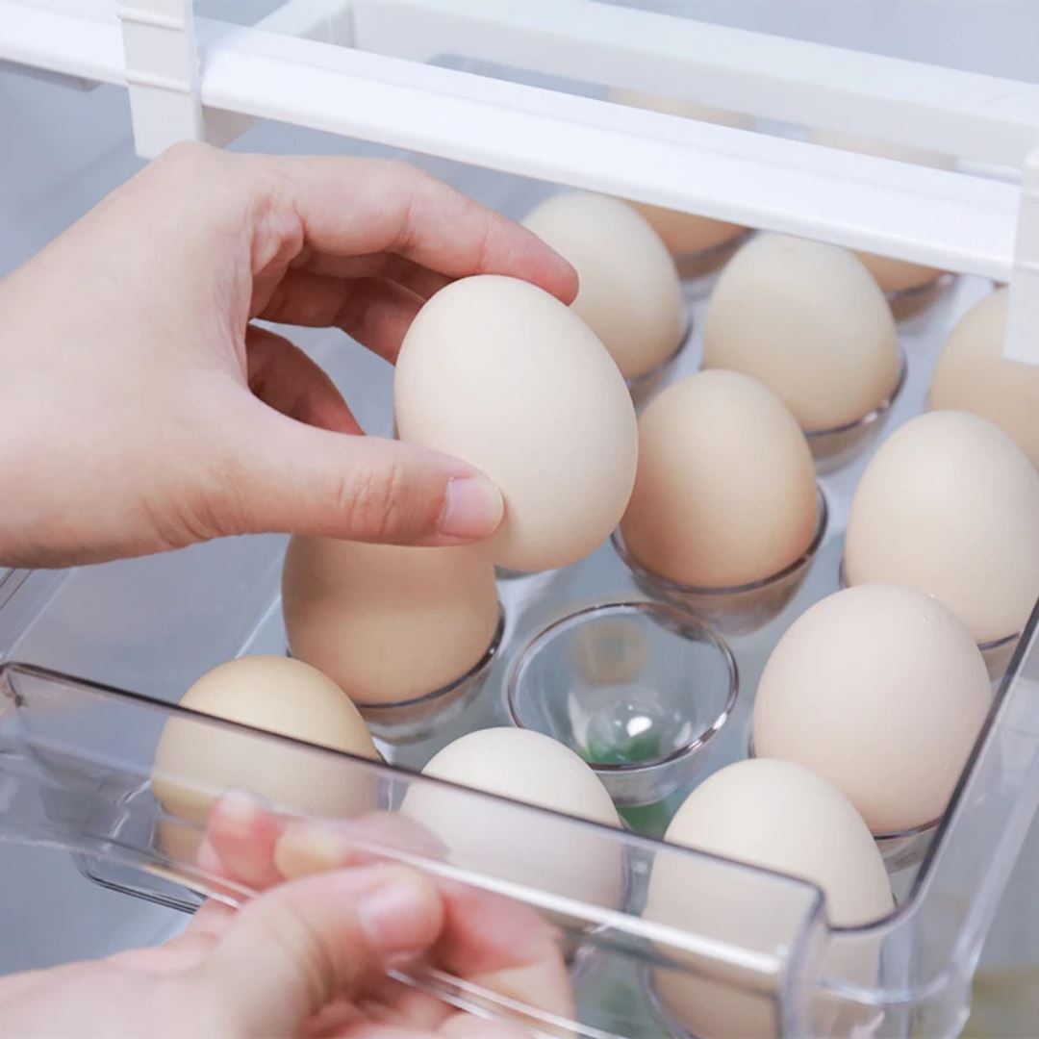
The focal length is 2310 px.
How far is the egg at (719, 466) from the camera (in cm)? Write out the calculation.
Endpoints: (719, 369), (719, 588)
Actual span: about 4.2 cm
Apparent span = 588 - 369 = 219 px
Distance = focal length * actual span / apparent span = 2310 * 4.2 / 219 = 44.3 cm
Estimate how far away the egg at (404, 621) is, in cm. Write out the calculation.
Endpoints: (284, 621), (499, 621)
Actual span: about 3.9 cm
Apparent span = 499 - 284 = 215 px
Distance = focal length * actual span / apparent span = 2310 * 3.9 / 215 = 41.9 cm
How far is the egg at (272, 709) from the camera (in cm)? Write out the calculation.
Endpoints: (154, 757), (380, 757)
Actual span: about 3.6 cm
Apparent span = 380 - 154 = 226 px
Distance = focal length * actual span / apparent span = 2310 * 3.6 / 226 = 36.8 cm
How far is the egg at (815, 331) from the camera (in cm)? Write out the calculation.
Endpoints: (702, 336), (898, 336)
Actual span: about 4.0 cm
Apparent span = 898 - 702 = 196 px
Distance = focal length * actual span / apparent span = 2310 * 4.0 / 196 = 47.1 cm
